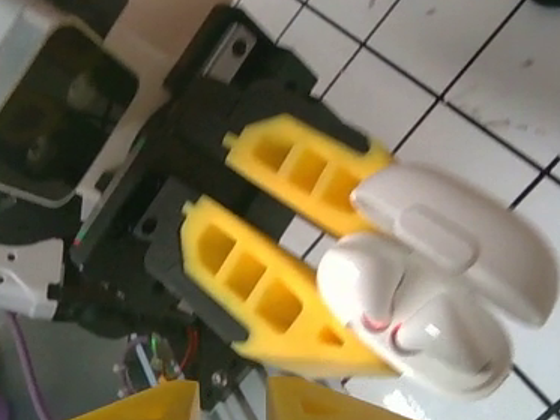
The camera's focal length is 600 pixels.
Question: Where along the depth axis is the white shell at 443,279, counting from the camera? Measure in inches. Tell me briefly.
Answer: From the lens, the white shell at 443,279 is about 4.8 inches away.

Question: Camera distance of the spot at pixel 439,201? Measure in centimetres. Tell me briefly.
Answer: The distance from the camera to the spot at pixel 439,201 is 12.0 centimetres.

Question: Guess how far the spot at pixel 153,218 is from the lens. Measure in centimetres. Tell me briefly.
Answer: Looking through the camera, the spot at pixel 153,218 is about 16.9 centimetres away.

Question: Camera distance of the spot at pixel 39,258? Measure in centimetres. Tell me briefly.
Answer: The range from the camera to the spot at pixel 39,258 is 42.1 centimetres.

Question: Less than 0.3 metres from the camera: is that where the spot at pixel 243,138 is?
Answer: yes

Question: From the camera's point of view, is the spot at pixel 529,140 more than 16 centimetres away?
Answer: yes

